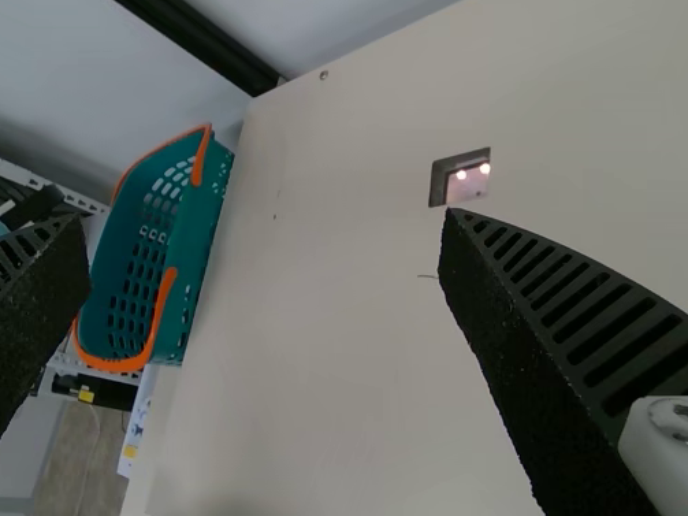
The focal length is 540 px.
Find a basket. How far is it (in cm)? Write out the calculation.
Position in the image: (134, 322)
Edge pixels: (120, 373), (182, 134)
Size in pixels = √((182 - 120)² + (373 - 134)²) = 247 px
Actual size ≈ 38.6 cm
Distance = focal length × actual size / size in pixels = 540 × 38.6 / 247 = 84.4 cm
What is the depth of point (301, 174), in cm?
68.1
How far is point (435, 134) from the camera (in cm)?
54.2
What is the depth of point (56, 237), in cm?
10.4
